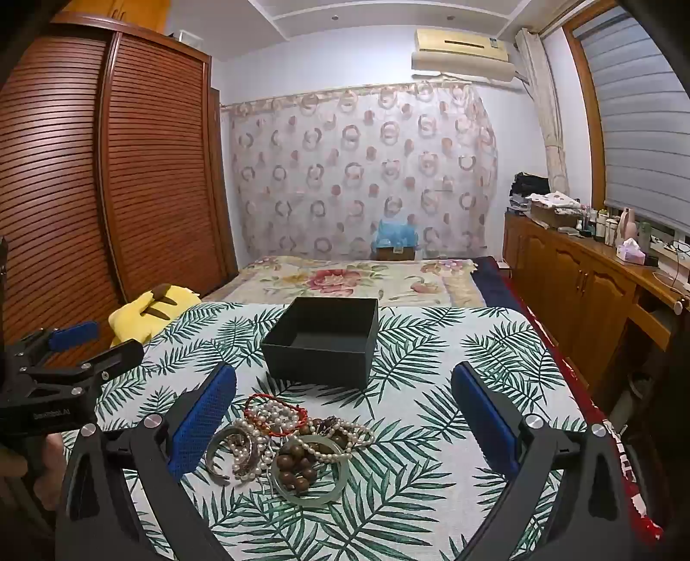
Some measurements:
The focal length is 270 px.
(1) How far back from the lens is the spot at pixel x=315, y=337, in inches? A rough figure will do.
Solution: 16
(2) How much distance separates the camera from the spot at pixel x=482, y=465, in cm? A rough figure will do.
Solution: 18
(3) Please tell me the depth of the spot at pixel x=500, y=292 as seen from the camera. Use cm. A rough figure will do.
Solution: 106
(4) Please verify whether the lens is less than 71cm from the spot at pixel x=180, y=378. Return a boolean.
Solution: true
